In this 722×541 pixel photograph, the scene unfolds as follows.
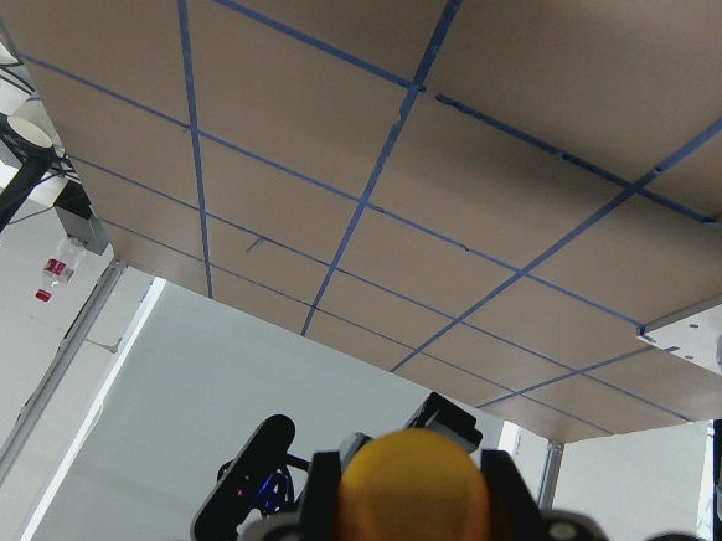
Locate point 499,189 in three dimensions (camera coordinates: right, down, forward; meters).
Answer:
(0.155, -0.091, 0.648)

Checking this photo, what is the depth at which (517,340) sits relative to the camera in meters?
1.00

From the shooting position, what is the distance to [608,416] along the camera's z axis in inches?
46.20

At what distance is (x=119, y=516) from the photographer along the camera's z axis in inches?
83.96

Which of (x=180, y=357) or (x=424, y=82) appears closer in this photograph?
(x=424, y=82)

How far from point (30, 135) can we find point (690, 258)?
3.241 ft

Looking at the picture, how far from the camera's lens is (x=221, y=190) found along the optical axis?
0.88 m

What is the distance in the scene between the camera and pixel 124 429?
2.21 meters

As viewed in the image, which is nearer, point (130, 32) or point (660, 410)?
point (130, 32)

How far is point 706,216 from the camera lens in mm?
570

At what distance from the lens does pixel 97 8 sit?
612 mm

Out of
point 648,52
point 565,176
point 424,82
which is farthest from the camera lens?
point 565,176

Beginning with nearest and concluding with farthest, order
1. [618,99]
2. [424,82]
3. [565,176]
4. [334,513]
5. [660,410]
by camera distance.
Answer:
[334,513]
[618,99]
[424,82]
[565,176]
[660,410]

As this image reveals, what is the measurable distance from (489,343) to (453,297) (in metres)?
0.17

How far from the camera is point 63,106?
2.690ft

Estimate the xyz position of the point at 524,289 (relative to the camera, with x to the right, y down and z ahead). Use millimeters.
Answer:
(236, 28, 833)

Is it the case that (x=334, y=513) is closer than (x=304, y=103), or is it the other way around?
(x=334, y=513)

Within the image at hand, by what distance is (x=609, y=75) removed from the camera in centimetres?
46.8

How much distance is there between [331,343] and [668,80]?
1036 mm

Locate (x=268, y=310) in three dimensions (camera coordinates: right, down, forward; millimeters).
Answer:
(-212, 93, 1327)

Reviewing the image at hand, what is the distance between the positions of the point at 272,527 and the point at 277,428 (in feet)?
0.79

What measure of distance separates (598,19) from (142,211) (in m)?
0.86

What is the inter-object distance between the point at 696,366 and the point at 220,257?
0.84 meters
